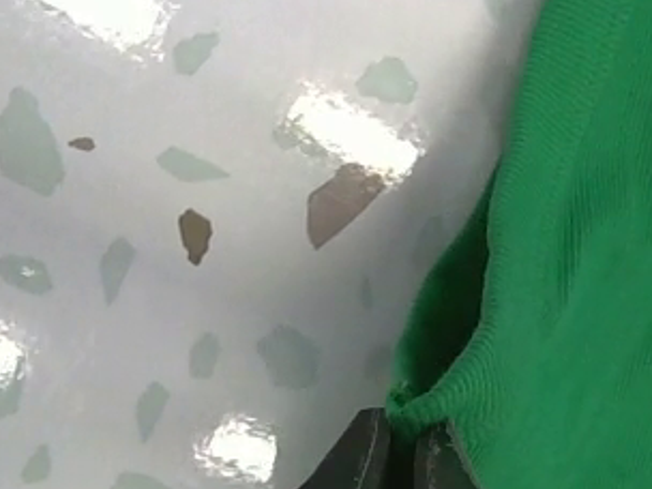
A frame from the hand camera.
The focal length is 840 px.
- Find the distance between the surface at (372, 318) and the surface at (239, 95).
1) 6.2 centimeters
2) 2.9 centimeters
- 1
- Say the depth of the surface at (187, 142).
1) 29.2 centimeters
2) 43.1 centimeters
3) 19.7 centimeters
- 3
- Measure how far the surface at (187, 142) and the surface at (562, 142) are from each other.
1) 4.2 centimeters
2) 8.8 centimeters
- 2
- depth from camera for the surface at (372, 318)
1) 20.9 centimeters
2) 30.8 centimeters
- 1
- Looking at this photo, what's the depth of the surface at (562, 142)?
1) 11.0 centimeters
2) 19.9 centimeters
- 2
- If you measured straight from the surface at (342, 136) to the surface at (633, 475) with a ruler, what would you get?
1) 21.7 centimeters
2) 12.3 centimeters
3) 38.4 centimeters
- 2
